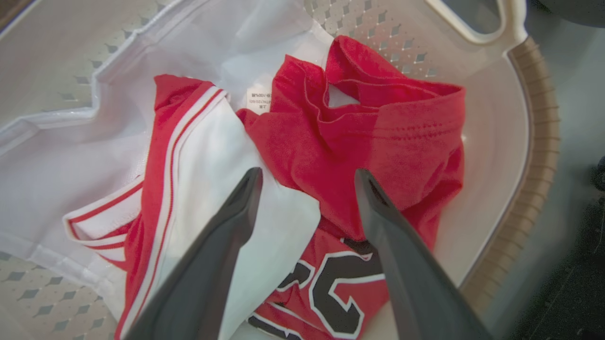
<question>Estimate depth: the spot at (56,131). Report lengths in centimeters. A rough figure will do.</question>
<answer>12 cm</answer>
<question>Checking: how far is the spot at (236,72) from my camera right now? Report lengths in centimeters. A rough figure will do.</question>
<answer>18 cm</answer>
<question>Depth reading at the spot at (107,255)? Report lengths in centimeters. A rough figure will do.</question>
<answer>14 cm</answer>
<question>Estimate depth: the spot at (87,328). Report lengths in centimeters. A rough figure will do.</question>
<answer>13 cm</answer>
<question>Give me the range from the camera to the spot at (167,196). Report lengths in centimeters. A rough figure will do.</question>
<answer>15 cm</answer>
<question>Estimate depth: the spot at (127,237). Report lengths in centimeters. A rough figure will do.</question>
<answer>14 cm</answer>
